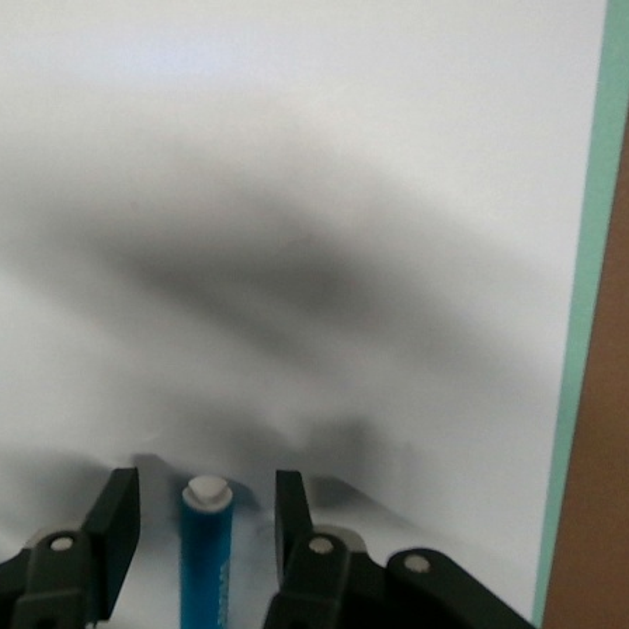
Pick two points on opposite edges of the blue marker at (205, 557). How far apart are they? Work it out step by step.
Physical size: about 1.5 cm
Opposite edges: (180, 557), (230, 557)
Size in pixels = 230 - 180 = 50 px
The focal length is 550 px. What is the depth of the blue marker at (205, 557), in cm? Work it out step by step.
Depth = focal length * physical size / size in pixels = 550 * 1.5 / 50 = 16.5 cm
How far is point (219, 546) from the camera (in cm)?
16.1
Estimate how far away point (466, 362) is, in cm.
16.0
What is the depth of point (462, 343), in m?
0.159
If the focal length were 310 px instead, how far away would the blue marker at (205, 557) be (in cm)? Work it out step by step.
Depth = focal length * physical size / size in pixels = 310 * 1.5 / 50 = 9.3 cm
